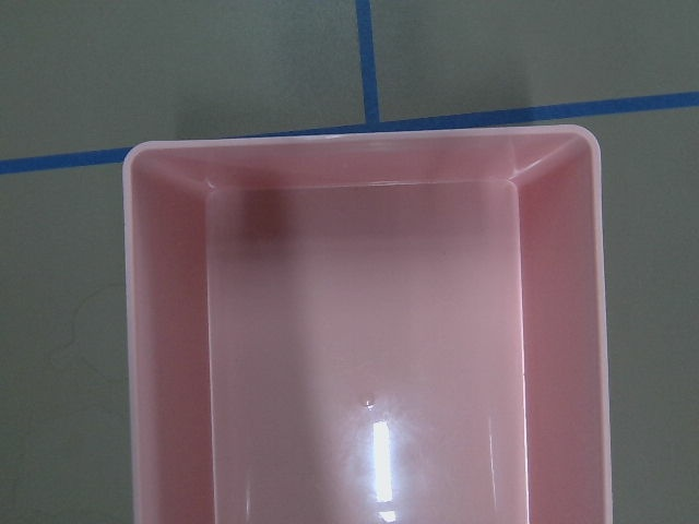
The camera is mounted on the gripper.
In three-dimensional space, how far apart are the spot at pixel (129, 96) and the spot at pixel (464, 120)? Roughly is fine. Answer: Close to 0.24 metres.
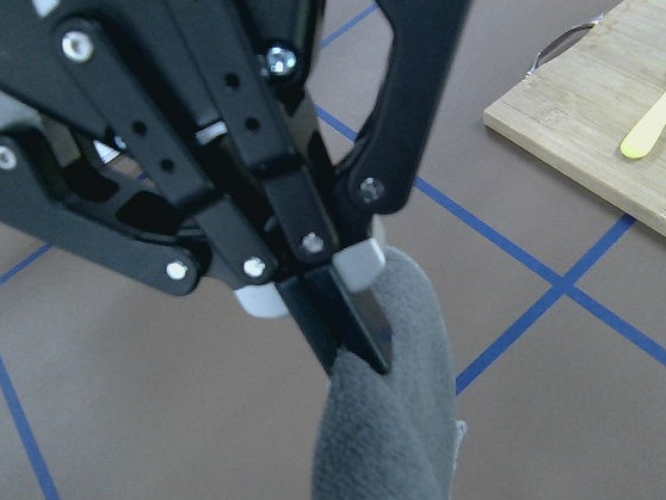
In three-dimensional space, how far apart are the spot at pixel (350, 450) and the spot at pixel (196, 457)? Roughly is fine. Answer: Close to 0.31 metres.
